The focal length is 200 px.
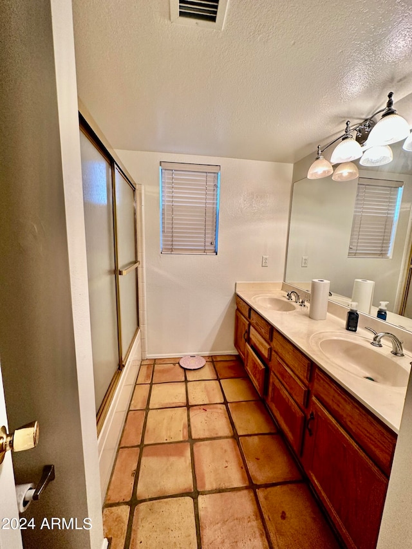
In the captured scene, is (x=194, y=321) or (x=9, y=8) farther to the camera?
(x=194, y=321)

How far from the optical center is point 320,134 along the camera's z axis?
5.16 ft

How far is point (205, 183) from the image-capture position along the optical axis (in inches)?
82.0

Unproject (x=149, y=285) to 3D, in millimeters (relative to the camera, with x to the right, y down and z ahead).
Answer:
(-605, 118, 2156)

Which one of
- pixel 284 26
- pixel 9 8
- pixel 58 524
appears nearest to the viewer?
pixel 9 8

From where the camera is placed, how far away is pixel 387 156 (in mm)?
1236

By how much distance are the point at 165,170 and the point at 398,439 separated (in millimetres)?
2288

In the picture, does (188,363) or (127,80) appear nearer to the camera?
(127,80)

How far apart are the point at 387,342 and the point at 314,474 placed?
2.64ft

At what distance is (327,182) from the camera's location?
1.79 m

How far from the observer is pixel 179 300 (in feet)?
7.28

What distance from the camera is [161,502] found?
104 cm

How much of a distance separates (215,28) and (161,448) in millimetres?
2230

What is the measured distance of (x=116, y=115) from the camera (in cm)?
138

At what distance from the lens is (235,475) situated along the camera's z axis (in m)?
1.17

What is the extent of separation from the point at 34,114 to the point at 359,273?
73.7 inches

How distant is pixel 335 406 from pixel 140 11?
1791 mm

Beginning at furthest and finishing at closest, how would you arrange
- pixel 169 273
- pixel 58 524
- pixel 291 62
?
pixel 169 273 > pixel 291 62 > pixel 58 524

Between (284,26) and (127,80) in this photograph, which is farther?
(127,80)

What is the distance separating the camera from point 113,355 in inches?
53.2

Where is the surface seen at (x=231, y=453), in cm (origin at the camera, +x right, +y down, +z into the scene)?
(16, 115, 129)

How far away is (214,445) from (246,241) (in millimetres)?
1787

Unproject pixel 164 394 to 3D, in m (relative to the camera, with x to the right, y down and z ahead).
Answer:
(-0.37, 1.06, 1.78)
